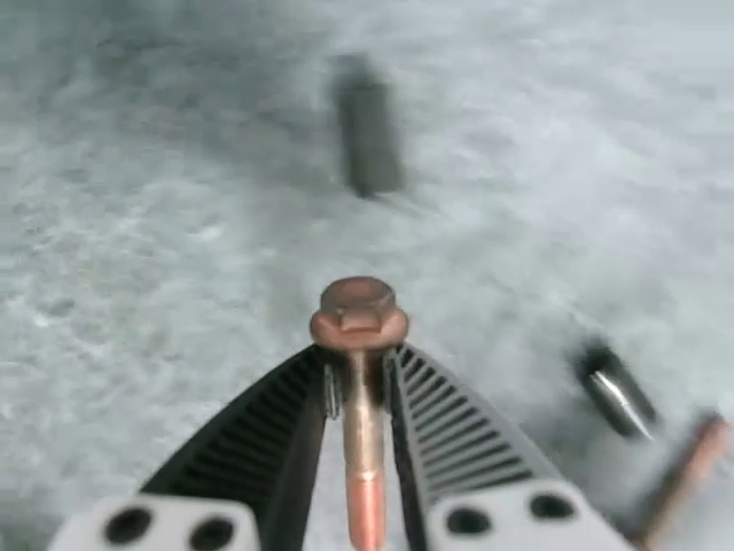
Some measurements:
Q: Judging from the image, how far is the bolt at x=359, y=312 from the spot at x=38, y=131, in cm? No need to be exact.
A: about 11 centimeters
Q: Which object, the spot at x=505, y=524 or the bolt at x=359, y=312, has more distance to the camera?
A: the bolt at x=359, y=312
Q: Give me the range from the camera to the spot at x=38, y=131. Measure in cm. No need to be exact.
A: about 15 centimeters
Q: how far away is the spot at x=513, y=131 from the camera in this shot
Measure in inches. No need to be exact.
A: about 7 inches
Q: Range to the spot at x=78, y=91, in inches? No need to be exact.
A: about 6 inches
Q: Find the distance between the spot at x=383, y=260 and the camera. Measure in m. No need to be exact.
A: about 0.17 meters
